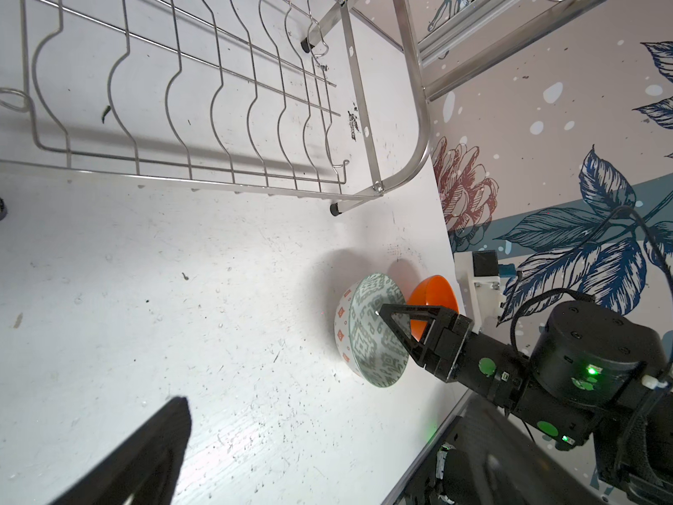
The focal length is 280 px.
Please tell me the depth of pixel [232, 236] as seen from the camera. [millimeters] 273 millimeters
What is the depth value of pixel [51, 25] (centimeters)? 19.4 centimeters
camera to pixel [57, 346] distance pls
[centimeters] 17.4 centimeters
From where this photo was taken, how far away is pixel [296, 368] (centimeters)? 30.1 centimeters
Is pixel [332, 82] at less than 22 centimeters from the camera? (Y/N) N
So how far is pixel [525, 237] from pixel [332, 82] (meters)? 0.504 meters
